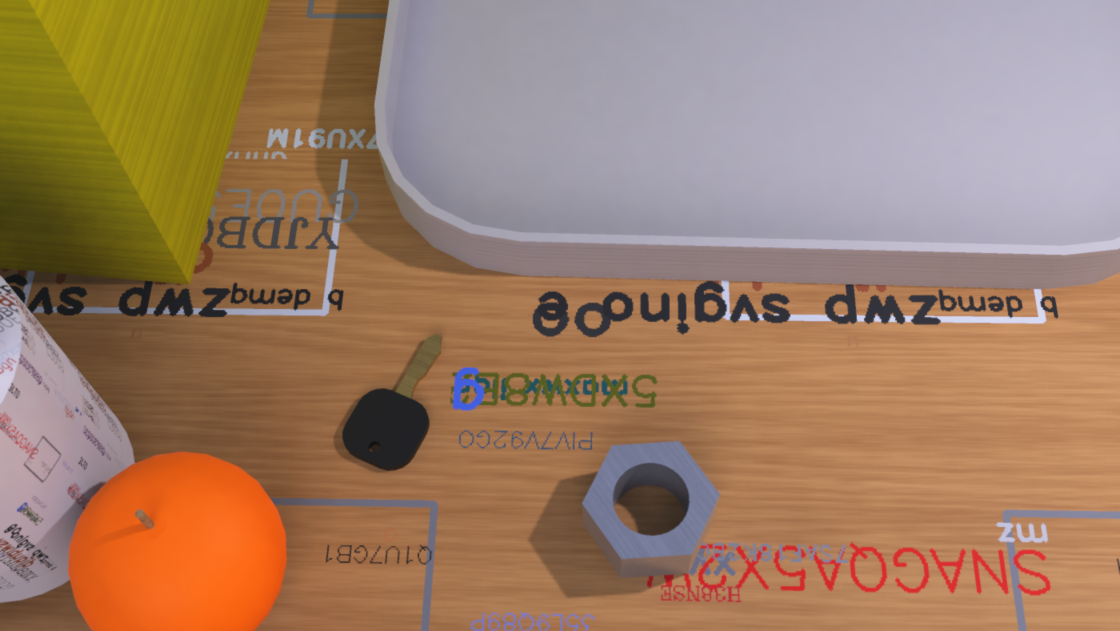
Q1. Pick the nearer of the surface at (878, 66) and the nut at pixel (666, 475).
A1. Looking at the surface at (878, 66) and the nut at pixel (666, 475), what sits nearer the lens is the nut at pixel (666, 475).

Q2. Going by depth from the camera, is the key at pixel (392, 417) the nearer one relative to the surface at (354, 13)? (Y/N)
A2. Y.

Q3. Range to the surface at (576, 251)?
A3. Along the camera's viewing axis, the surface at (576, 251) is 0.461 m out.

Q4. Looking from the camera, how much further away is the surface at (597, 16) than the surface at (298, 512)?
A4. The camera's distance to the surface at (597, 16) is greater than its distance to the surface at (298, 512) by 0.095 m.

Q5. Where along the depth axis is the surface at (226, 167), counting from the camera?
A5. The camera is separated from the surface at (226, 167) by 0.505 m.

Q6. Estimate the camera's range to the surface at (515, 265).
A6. Seen from the camera, the surface at (515, 265) lies at a depth of 0.473 m.

